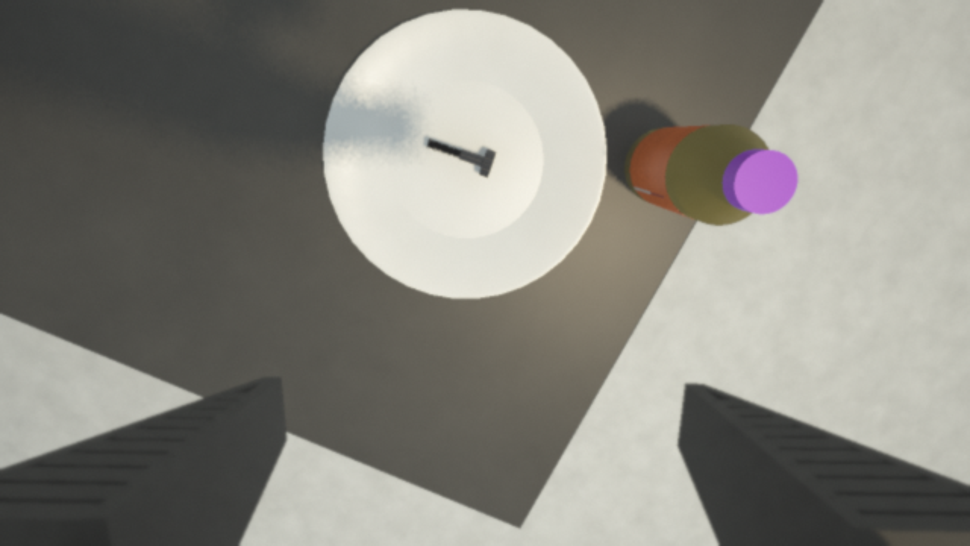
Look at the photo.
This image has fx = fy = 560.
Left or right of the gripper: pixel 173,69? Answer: Left.
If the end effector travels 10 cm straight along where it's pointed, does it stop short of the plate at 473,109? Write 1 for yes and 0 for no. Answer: 1
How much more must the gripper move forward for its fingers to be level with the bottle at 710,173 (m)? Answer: 0.194 m.
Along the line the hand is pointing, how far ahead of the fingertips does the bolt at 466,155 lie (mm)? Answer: 300 mm.
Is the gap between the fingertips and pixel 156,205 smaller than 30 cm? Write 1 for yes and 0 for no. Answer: 0
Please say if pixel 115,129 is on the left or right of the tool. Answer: Left.
